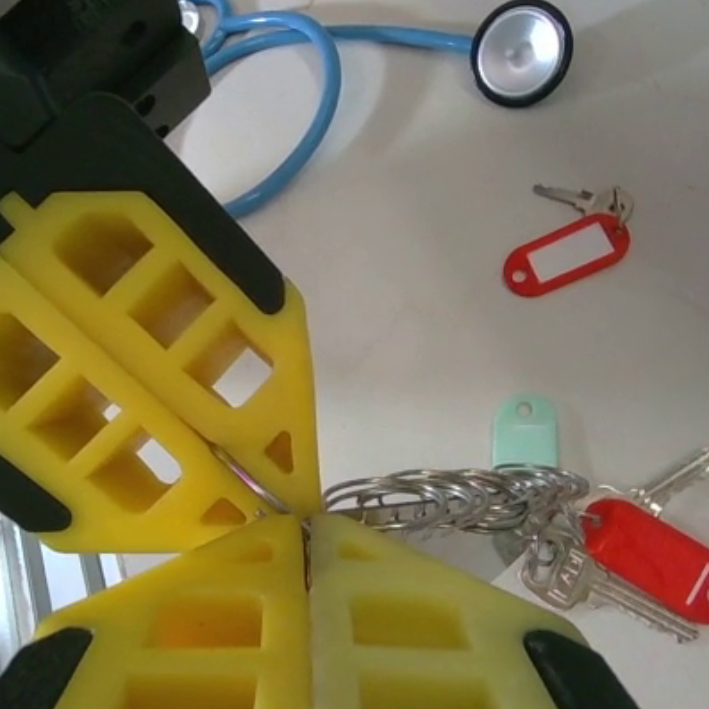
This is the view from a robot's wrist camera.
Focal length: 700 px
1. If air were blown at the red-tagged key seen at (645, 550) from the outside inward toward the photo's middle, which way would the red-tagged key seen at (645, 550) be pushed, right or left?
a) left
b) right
a)
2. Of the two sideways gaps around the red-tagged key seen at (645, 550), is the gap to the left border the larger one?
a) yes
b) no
a)
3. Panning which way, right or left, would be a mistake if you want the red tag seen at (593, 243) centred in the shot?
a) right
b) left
b)
